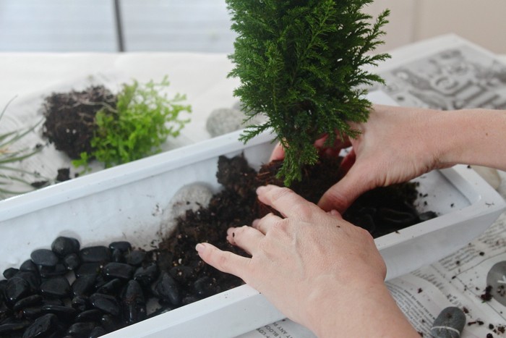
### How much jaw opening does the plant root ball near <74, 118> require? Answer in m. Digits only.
0.081

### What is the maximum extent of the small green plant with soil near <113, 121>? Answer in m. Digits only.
0.158

